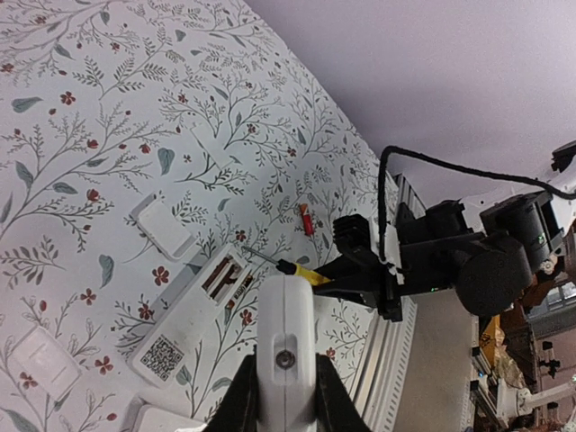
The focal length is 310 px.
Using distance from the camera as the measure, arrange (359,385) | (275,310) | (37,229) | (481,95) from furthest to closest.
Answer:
1. (481,95)
2. (359,385)
3. (37,229)
4. (275,310)

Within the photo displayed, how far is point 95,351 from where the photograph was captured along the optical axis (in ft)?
0.613

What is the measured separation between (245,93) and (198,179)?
186 mm

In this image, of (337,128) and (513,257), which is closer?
(513,257)

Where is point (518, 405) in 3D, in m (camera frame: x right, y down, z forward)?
(0.765, 0.635, 0.663)

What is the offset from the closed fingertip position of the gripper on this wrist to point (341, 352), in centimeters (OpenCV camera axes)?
(7.2, 12.9, 27.0)

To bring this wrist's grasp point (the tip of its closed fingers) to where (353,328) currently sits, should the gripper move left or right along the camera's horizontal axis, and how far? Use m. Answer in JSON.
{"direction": "right", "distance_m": 0.094}

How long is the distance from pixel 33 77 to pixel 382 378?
1.898 feet

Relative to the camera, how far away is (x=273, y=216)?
376 mm

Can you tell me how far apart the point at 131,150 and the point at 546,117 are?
82.2cm

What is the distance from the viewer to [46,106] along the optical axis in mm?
220

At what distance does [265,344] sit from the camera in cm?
7.9

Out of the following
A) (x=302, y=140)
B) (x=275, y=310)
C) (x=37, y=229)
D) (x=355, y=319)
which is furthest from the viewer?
(x=302, y=140)

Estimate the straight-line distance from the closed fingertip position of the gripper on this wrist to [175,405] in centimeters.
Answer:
18.3

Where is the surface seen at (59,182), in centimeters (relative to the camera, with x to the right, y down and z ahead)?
(-19.2, -2.5, 21.3)

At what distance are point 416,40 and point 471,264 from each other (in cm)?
53.7

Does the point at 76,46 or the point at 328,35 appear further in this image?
the point at 328,35

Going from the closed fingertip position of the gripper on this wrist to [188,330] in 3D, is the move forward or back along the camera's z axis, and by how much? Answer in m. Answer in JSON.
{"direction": "forward", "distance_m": 0.134}

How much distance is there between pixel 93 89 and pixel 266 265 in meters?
0.273

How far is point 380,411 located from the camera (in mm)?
366

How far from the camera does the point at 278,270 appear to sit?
348mm

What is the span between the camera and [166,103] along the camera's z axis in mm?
325

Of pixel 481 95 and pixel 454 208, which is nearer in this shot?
pixel 454 208

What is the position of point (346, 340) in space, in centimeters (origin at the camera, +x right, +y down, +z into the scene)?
(8.2, 17.1, 37.9)

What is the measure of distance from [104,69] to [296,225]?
0.305 metres

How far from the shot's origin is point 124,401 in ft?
0.605

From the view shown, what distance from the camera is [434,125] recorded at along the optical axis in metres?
0.643
